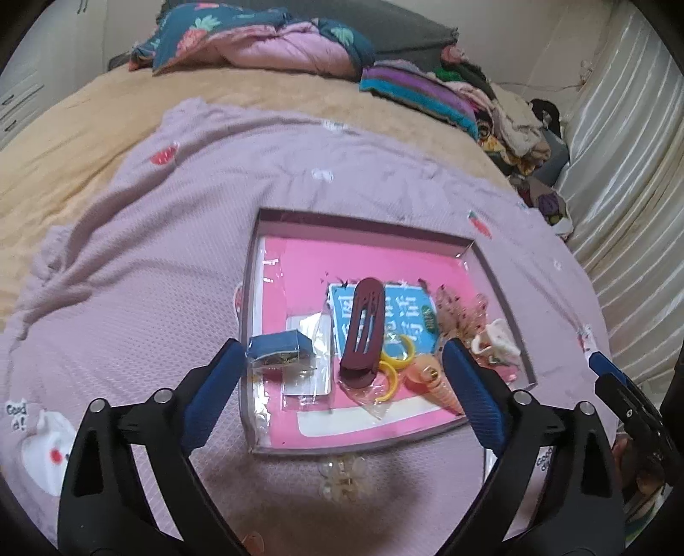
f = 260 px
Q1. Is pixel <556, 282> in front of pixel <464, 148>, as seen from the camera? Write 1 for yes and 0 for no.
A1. 1

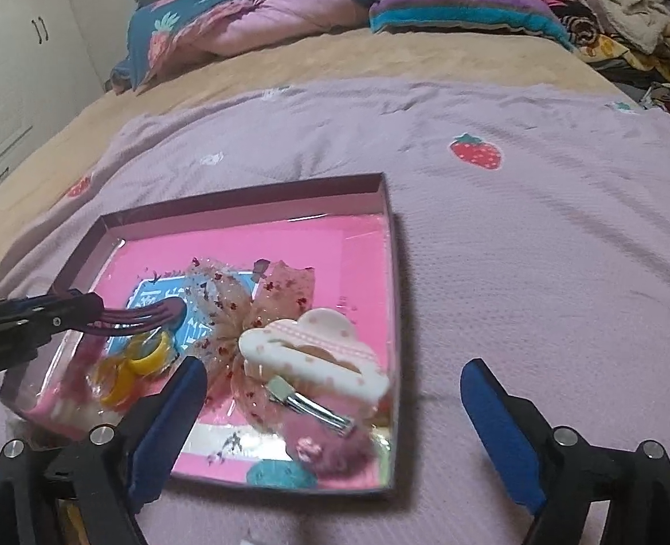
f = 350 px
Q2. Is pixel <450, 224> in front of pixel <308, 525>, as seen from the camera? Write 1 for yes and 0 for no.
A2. 0

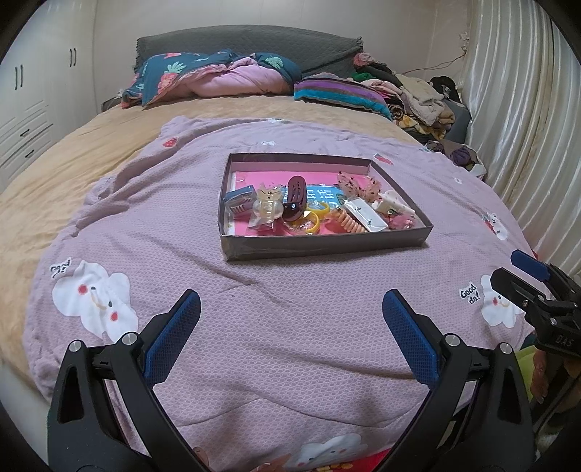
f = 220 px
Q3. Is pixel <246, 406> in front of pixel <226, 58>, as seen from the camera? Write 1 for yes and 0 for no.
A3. 1

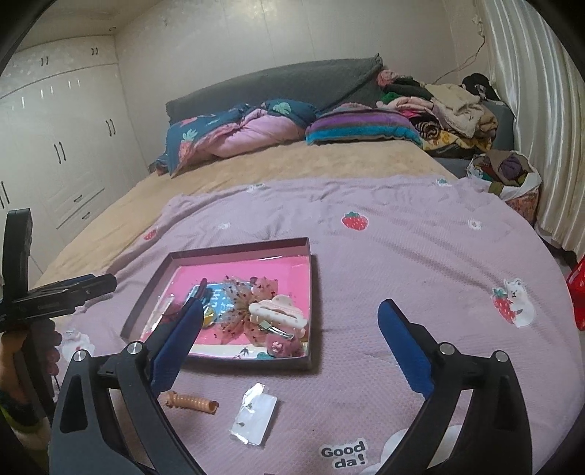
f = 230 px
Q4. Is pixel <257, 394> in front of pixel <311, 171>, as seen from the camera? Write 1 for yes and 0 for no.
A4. 1

